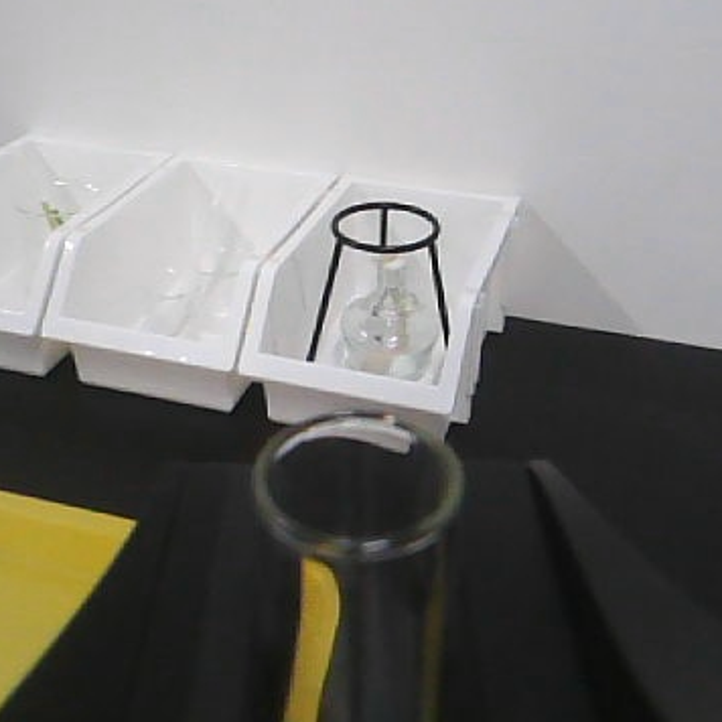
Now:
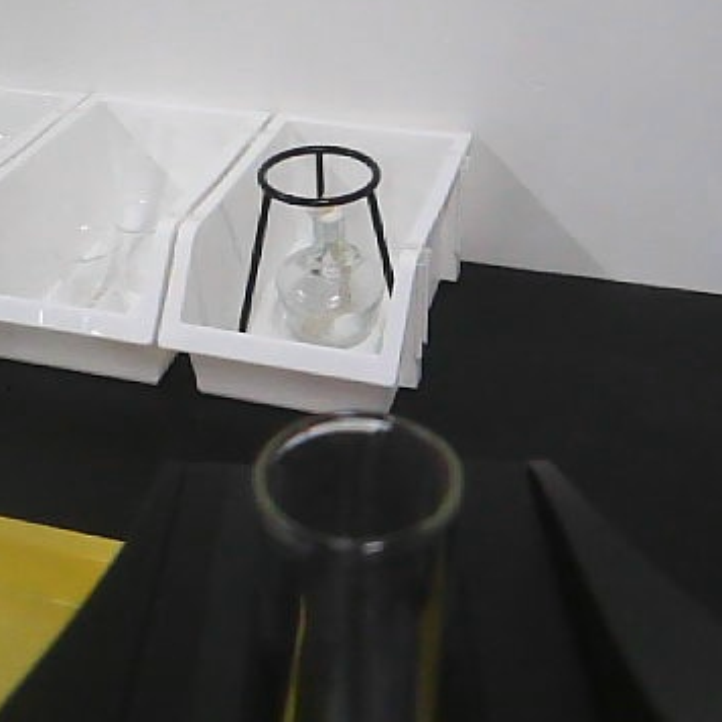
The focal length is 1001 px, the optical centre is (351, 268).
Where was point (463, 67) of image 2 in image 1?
[514, 139]
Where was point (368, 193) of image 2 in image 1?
[428, 244]
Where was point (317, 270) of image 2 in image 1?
[378, 314]
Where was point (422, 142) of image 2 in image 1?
[476, 204]
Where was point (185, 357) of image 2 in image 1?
[258, 387]
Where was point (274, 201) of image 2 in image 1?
[345, 247]
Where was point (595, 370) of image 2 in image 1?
[630, 414]
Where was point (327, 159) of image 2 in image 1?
[391, 214]
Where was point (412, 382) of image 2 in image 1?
[464, 416]
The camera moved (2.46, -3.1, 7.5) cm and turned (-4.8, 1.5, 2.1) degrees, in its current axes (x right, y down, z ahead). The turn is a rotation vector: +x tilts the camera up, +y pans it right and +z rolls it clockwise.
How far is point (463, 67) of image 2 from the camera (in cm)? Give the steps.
Match in image 1: (514, 139)
Lens distortion: small
Corrected for the turn = (514, 139) rotated by (4.8, -1.5, -2.1) degrees = (483, 48)
Shift in x = 483 - 463 = 20 px
Pixels from centre = 483 - 351 = 132 px
Depth = (focal length * move right - pixels from centre * move ahead) / shift = (1001 * 2.46 - 132 * 7.5) / 20 = (2462.46 - 990) / 20 = 1472.46 / 20 = 73.6 cm
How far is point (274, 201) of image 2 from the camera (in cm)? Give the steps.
Match in image 1: (345, 247)
Lens distortion: small
Corrected for the turn = (345, 247) rotated by (4.8, -1.5, -2.1) degrees = (316, 163)
Shift in x = 316 - 274 = 42 px
Pixels from centre = 316 - 351 = -35 px
Depth = (focal length * move right - pixels from centre * move ahead) / shift = (1001 * 2.46 - (-35) * 7.5) / 42 = (2462.46 - (-262.5)) / 42 = 2724.96 / 42 = 64.9 cm
